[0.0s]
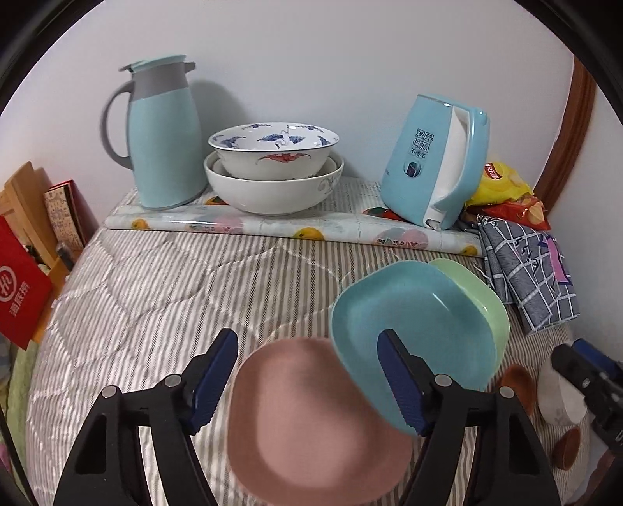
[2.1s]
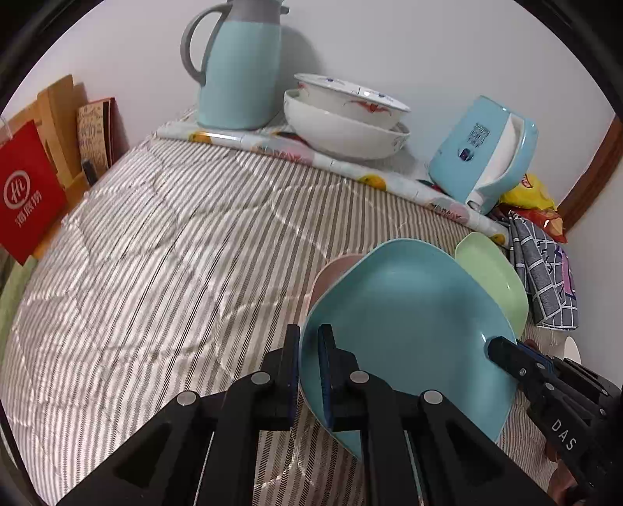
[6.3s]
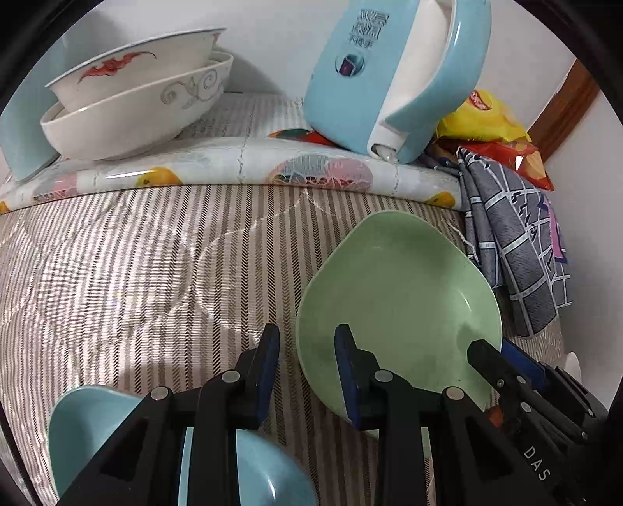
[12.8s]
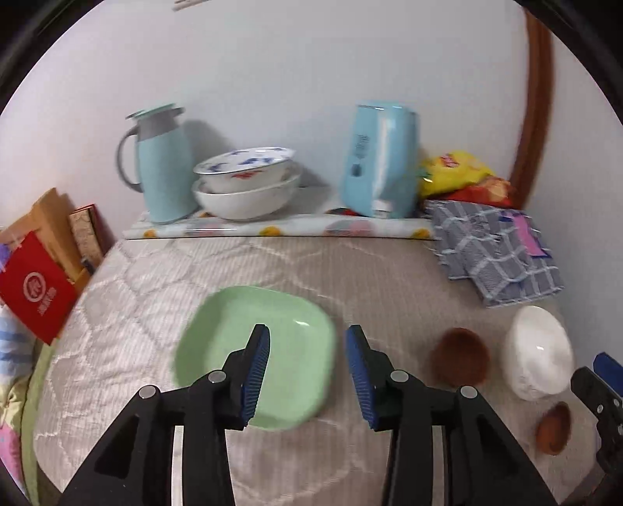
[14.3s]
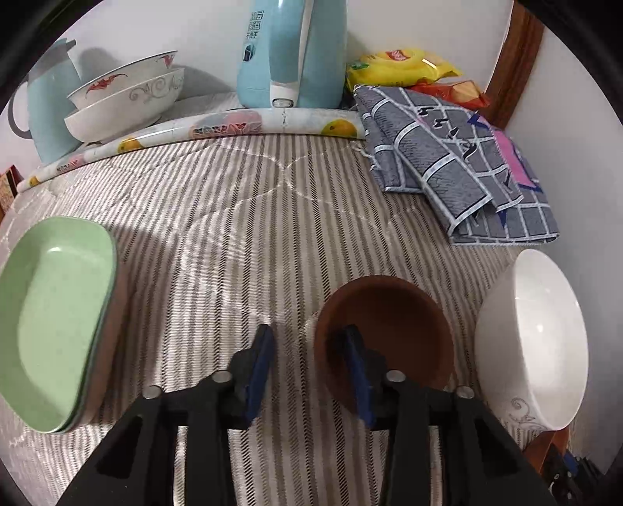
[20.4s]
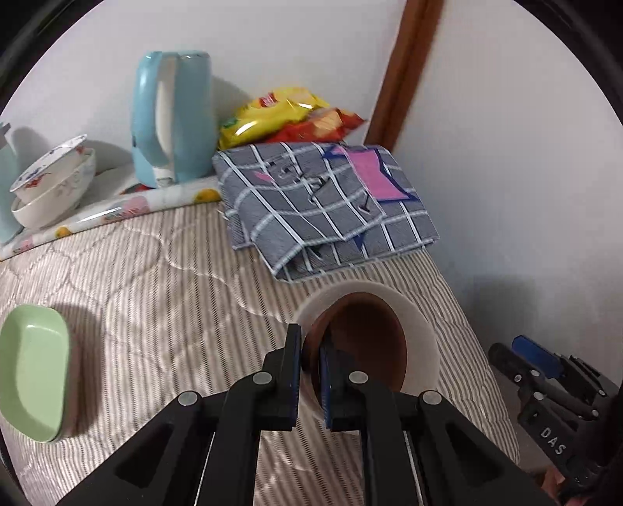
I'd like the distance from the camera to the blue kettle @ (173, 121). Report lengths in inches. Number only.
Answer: 8.9
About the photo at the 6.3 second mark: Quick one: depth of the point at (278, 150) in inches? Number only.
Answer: 6.2
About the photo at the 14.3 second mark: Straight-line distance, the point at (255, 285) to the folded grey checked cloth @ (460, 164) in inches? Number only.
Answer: 6.7
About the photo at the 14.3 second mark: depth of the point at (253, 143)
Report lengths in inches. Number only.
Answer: 8.7
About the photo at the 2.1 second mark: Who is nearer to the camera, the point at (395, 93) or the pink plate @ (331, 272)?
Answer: pink plate @ (331, 272)
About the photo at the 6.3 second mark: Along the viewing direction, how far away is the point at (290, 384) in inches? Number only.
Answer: 4.7
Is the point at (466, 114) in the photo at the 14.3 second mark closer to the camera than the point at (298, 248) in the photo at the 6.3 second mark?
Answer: no
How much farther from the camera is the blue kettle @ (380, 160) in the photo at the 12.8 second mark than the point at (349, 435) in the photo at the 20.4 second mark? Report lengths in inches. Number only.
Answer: 6.3
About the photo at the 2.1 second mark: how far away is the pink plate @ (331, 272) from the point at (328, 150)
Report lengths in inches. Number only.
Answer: 7.3
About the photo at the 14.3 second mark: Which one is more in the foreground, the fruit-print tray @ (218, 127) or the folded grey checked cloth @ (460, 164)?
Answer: folded grey checked cloth
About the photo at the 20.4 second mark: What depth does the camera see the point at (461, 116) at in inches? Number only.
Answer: 11.6
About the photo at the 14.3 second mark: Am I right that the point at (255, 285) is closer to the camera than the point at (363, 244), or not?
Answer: yes
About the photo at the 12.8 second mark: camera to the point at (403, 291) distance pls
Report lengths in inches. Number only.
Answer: 12.0
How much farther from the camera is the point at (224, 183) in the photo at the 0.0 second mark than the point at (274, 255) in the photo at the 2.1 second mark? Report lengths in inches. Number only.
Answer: 1.6
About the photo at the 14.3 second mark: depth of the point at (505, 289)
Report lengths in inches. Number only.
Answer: 3.8
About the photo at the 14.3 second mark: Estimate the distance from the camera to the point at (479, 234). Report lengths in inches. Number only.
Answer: 7.1
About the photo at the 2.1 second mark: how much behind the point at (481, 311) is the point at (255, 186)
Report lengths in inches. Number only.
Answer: 4.5
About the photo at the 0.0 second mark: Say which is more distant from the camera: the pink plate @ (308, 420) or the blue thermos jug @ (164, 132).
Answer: blue thermos jug
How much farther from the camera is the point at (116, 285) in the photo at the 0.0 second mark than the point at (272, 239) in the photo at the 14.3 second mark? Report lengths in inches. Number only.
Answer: 3.0
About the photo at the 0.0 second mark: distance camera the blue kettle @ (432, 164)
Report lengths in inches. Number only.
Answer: 10.6
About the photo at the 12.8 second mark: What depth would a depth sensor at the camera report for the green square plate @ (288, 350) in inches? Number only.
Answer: 9.3
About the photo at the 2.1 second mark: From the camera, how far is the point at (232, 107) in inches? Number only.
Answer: 11.1
